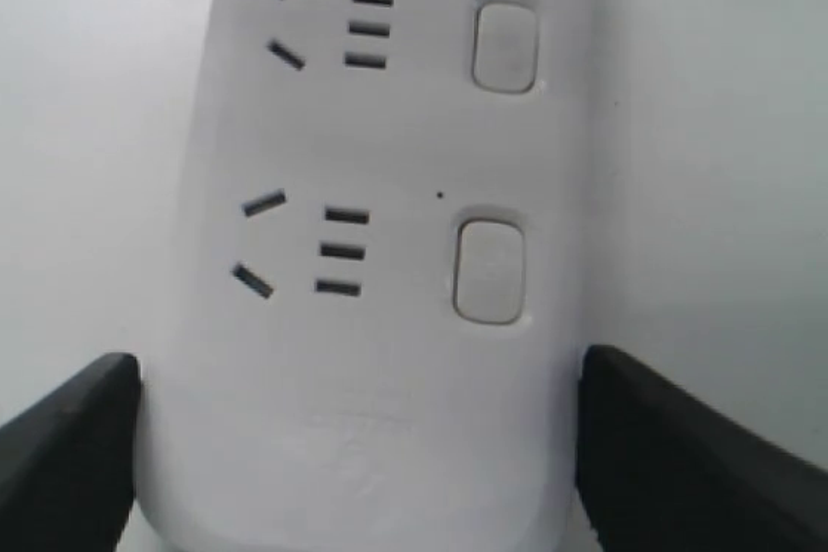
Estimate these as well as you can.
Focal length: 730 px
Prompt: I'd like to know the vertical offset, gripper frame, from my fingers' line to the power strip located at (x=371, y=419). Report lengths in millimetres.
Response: up: 5 mm

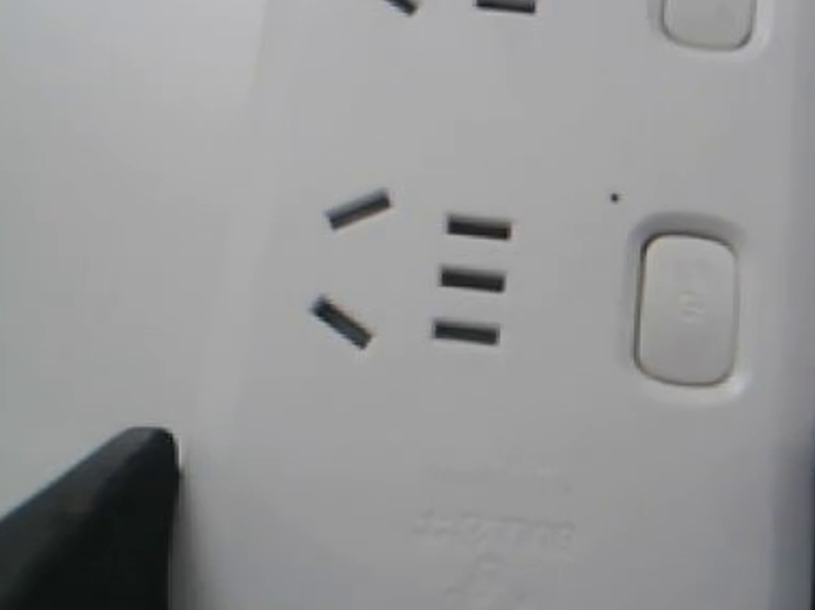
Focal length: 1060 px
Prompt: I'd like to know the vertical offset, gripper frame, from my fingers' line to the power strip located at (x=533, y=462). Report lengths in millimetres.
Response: up: 10 mm

